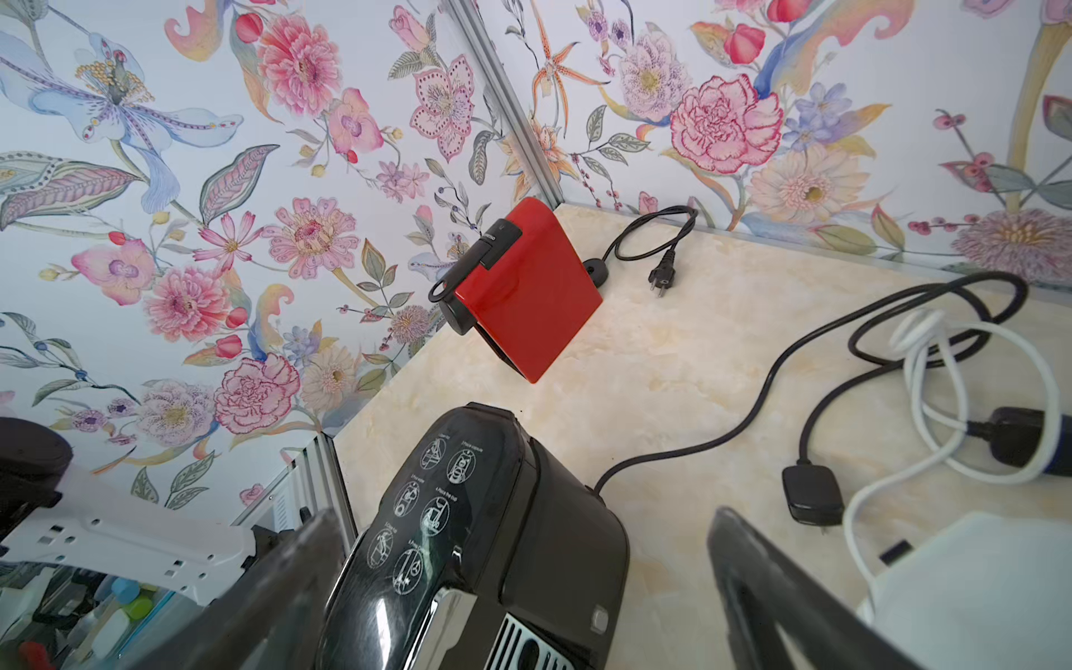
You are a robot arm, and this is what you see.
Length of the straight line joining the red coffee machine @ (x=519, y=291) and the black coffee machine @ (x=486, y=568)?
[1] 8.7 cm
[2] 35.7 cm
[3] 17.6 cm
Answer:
[2] 35.7 cm
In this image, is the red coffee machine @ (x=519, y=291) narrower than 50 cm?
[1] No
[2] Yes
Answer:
[2] Yes
